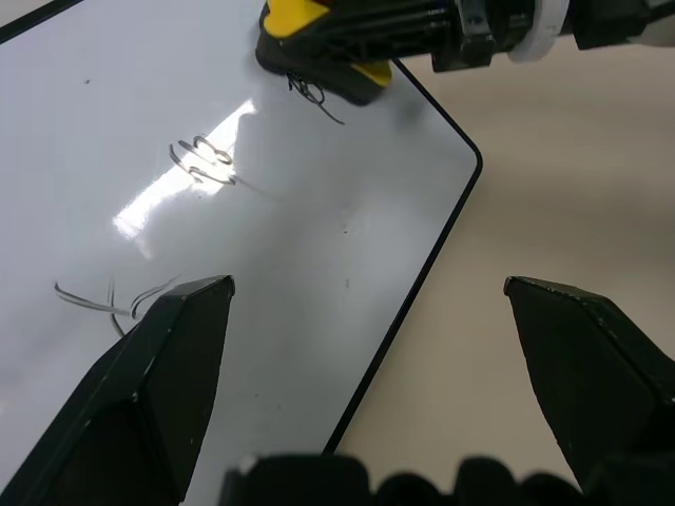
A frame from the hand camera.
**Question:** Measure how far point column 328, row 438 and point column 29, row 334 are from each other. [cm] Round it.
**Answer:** 12 cm

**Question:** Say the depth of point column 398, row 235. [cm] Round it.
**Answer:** 22 cm

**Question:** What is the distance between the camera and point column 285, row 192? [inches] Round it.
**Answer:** 8 in

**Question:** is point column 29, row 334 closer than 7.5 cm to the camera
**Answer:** no

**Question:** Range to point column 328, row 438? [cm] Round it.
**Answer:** 18 cm

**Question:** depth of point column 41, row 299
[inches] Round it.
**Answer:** 5 in

